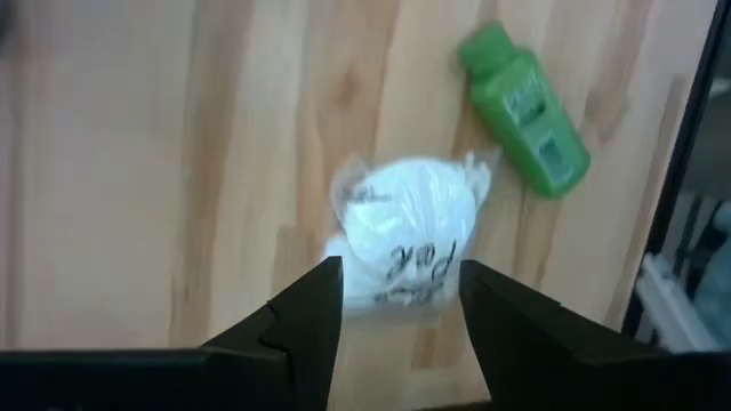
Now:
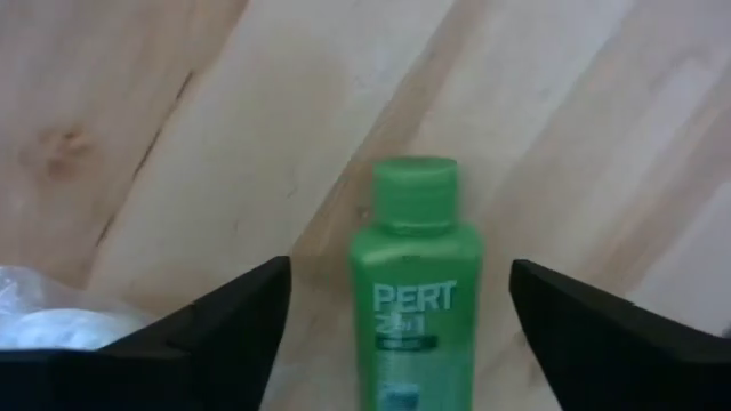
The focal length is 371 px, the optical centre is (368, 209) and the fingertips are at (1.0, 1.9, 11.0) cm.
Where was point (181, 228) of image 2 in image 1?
[409, 113]
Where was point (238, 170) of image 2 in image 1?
[425, 71]
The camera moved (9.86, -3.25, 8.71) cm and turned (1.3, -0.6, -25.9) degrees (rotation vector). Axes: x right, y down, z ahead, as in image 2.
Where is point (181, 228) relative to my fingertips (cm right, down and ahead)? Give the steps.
In image 1: (409, 113)
Lens distortion: small
With the camera's turn undone = (409, 113) rotated by (-1.3, 0.6, 25.9) degrees = (448, 150)
Shift in x = 448 - 181 = 267 px
Pixels from centre = 448 - 368 = 80 px
Depth = (focal length * move right - pixels from centre * move ahead) / shift = (371 * 9.86 - 80 * 8.71) / 267 = (3658.06 - 696.8) / 267 = 2961.26 / 267 = 11.1 cm
Right of the camera = (x - centre x) * depth / focal length = (181 - 368) * 11.1 / 371 = -5.6 cm
Down from the camera = (y - centre y) * depth / focal length = (228 - 209) * 11.1 / 371 = 0.6 cm
Offset = (right, down, depth) - fingertips = (-5.6, 0.6, 11.1) - (1.0, 1.9, 11.0) = (-6.6, -1.3, 0.1) cm
Between the fingers? no
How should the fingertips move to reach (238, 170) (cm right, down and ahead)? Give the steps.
In image 1: (425, 71)
Lens distortion: small
With the camera's turn undone = (425, 71) rotated by (-1.3, 0.6, 25.9) degrees = (481, 119)
Shift in x = 481 - 238 = 243 px
Pixels from centre = 481 - 368 = 113 px
Depth = (focal length * move right - pixels from centre * move ahead) / shift = (371 * 9.86 - 113 * 8.71) / 243 = (3658.06 - 984.23) / 243 = 2673.83 / 243 = 11.0 cm
Right of the camera = (x - centre x) * depth / focal length = (238 - 368) * 11.0 / 371 = -3.9 cm
Down from the camera = (y - centre y) * depth / focal length = (170 - 209) * 11.0 / 371 = -1.2 cm
Offset = (right, down, depth) - fingertips = (-3.9, -1.2, 11.0) - (1.0, 1.9, 11.0) = (-4.9, -3.1, 0.0) cm
Between the fingers? no
